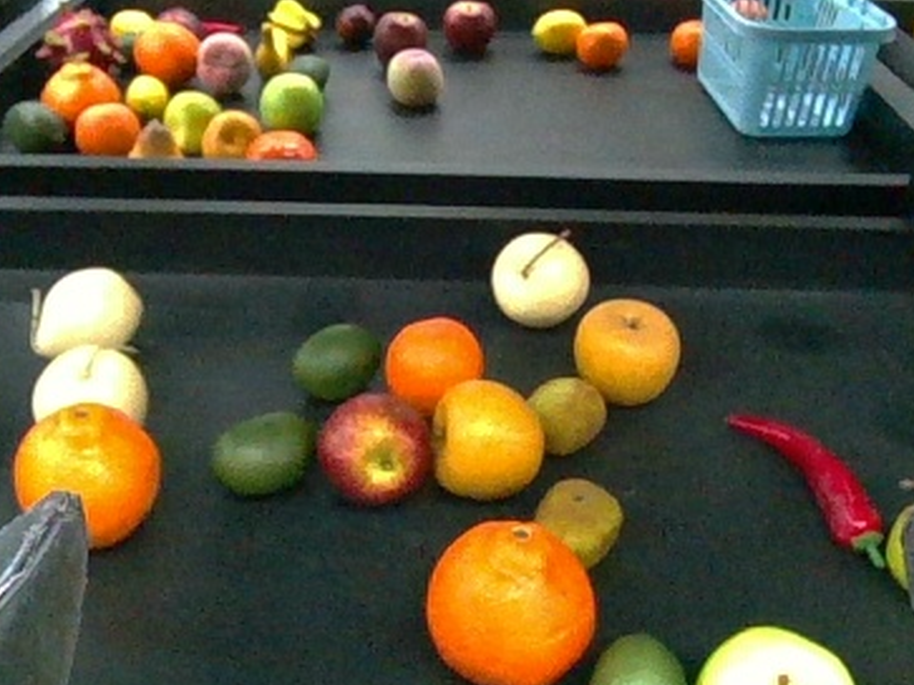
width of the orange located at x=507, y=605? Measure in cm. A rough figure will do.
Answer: About 10 cm across.
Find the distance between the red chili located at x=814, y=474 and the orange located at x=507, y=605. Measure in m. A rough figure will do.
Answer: Somewhere around 0.30 m.
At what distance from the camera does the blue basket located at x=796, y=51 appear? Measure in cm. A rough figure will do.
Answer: 130 cm from the camera.
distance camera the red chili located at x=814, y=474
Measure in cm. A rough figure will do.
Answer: The camera is 73 cm from the red chili located at x=814, y=474.
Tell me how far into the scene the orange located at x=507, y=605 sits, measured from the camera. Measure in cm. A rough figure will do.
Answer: Somewhere near 56 cm.
